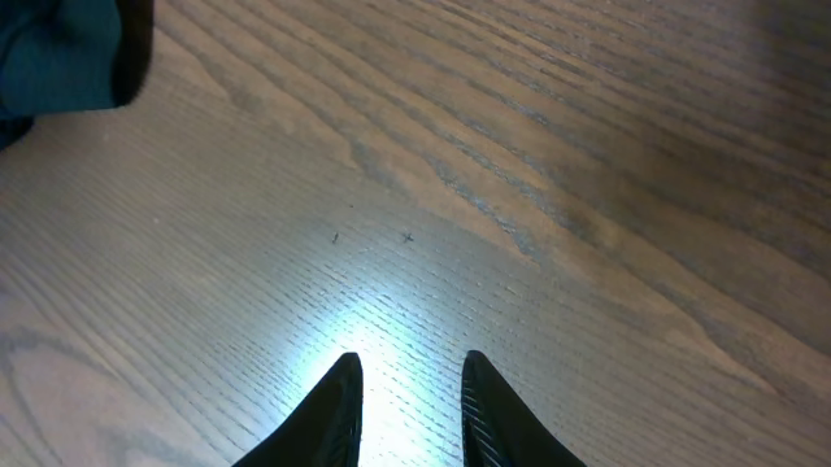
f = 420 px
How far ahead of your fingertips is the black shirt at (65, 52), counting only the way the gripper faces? That'd be 0.195 meters.
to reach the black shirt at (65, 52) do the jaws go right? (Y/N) N
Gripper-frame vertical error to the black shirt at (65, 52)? You'd move 0.065 meters up.
